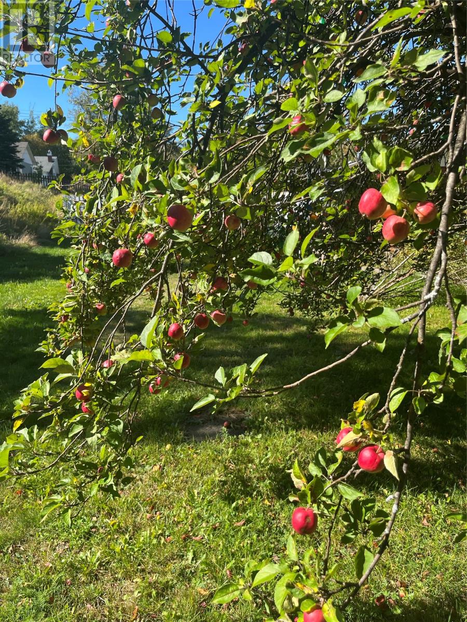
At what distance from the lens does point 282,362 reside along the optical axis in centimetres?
460

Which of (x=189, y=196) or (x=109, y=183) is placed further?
(x=109, y=183)

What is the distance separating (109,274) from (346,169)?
1.30 metres

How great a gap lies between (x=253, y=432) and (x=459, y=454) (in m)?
1.48

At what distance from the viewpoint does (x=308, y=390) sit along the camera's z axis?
401cm

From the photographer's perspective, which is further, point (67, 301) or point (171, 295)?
point (67, 301)

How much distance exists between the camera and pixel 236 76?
189 cm

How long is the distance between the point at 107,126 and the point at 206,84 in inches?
35.3

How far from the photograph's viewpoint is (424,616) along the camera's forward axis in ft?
6.26

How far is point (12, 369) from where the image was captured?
4379 mm

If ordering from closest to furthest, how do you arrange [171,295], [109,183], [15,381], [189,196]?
[189,196] < [171,295] < [109,183] < [15,381]

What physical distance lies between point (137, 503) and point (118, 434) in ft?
4.98

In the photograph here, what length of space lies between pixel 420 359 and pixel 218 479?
6.98 feet

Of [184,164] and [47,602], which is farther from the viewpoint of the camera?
[47,602]

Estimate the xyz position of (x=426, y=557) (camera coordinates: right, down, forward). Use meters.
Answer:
(1.00, 1.28, 2.21)

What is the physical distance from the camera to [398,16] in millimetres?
947

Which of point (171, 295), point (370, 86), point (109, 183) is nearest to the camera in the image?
point (370, 86)

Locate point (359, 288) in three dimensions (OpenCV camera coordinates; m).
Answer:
(0.27, -0.05, 0.92)

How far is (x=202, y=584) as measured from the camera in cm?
212

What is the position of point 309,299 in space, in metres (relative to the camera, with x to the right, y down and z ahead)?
(0.61, -0.09, 3.43)

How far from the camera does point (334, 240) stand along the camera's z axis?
240 cm

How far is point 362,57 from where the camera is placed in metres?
1.57

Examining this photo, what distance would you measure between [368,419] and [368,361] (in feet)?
11.6
